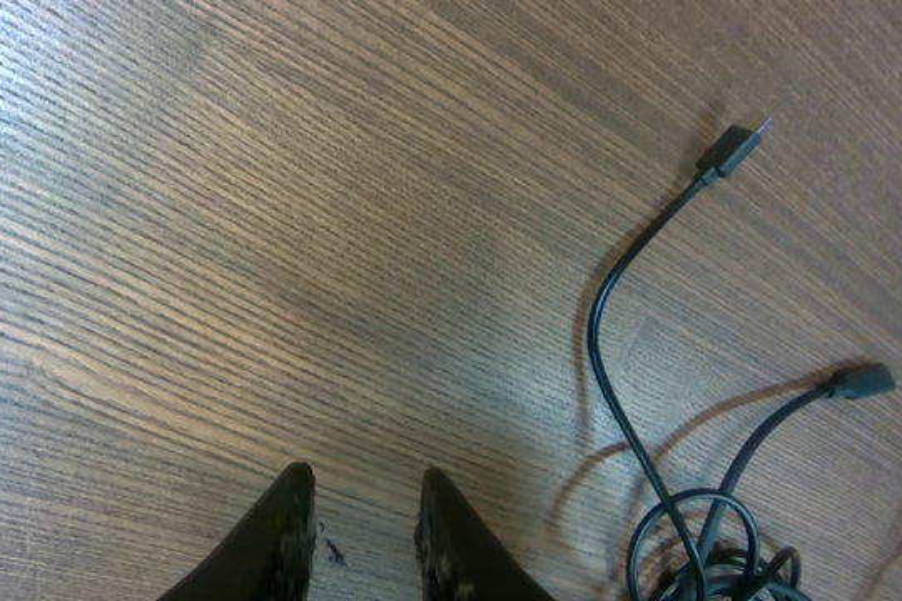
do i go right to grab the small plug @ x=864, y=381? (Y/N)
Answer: Y.
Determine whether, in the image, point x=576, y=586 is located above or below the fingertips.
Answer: Below.
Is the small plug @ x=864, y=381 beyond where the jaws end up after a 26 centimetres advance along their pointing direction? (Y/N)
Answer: N.
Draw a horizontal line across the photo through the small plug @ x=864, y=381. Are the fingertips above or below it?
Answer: Below.
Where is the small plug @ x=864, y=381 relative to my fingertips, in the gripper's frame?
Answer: 20.6 centimetres to the right, 5.7 centimetres down, 11.7 centimetres forward.
